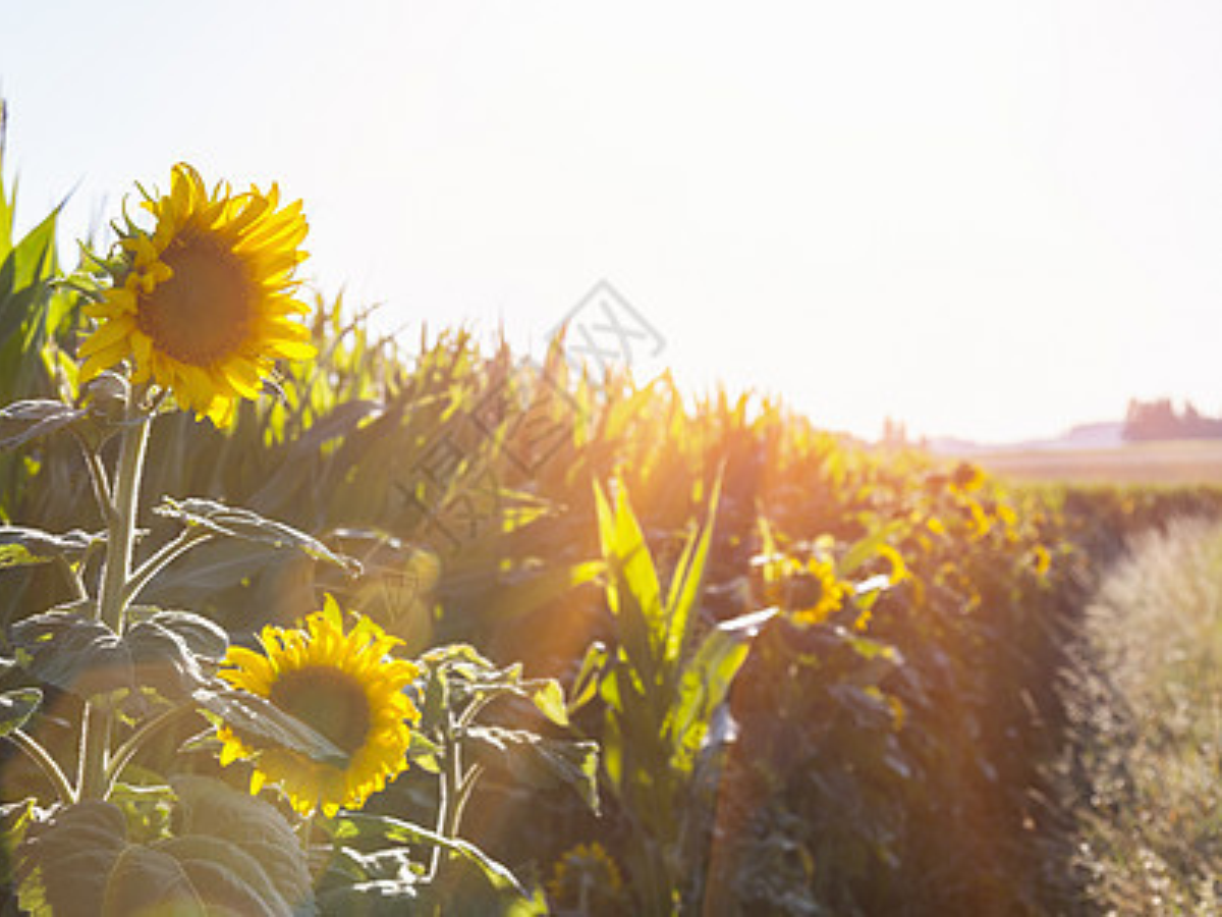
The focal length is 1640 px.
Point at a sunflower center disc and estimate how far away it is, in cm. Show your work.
Pixel: (200, 304)
Edge pixels: (181, 362), (215, 243)
Size in the image = sqrt((215 - 181)^2 + (362 - 243)^2) = 124 px
Real size ≈ 8.0 cm
Distance = focal length * real size / size in the image = 1640 * 8.0 / 124 = 105.8 cm
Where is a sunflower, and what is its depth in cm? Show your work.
Pixel: (203, 294)
Edge pixels: (160, 383), (258, 191)
Size in the image = sqrt((258 - 160)^2 + (383 - 191)^2) = 216 px
Real size ≈ 14.0 cm
Distance = focal length * real size / size in the image = 1640 * 14.0 / 216 = 106.3 cm
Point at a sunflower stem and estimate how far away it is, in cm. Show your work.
Pixel: (114, 588)
Edge pixels: (90, 796), (139, 386)
Size in the image = sqrt((139 - 90)^2 + (796 - 386)^2) = 413 px
Real size ≈ 27.1 cm
Distance = focal length * real size / size in the image = 1640 * 27.1 / 413 = 107.6 cm
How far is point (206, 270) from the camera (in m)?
1.065
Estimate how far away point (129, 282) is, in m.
1.029
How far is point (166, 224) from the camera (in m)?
1.043
